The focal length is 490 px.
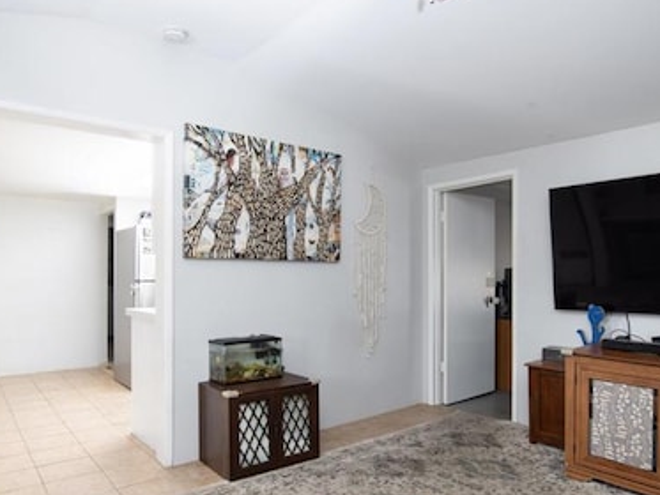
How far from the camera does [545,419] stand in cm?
336

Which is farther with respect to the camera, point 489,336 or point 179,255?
point 489,336

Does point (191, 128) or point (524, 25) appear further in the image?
point (191, 128)

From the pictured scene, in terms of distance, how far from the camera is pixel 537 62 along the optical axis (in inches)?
112

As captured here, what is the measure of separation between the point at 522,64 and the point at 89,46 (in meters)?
2.44

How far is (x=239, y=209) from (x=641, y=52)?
2392mm

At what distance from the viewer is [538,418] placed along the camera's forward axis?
3.39m

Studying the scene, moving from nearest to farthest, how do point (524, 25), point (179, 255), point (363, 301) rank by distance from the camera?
point (524, 25) < point (179, 255) < point (363, 301)

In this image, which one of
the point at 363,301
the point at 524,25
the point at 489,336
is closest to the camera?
the point at 524,25

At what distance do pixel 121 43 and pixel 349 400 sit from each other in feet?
9.75

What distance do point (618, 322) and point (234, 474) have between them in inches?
108

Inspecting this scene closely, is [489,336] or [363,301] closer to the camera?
[363,301]

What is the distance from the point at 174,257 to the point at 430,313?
2.46 metres

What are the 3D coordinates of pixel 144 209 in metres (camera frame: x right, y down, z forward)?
(-2.33, -0.45, 6.12)

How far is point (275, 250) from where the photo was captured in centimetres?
348

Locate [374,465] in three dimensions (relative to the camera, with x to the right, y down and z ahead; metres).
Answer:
(0.27, 1.37, 2.96)

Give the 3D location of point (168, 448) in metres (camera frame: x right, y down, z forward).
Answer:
(-1.01, 1.26, 2.93)

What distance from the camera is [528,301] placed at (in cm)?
388

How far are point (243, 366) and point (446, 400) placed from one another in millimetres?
2255

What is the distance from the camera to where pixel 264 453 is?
2.87 m

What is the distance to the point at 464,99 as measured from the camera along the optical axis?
337 centimetres

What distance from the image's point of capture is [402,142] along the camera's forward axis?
421 centimetres

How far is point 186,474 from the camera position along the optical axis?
282 centimetres
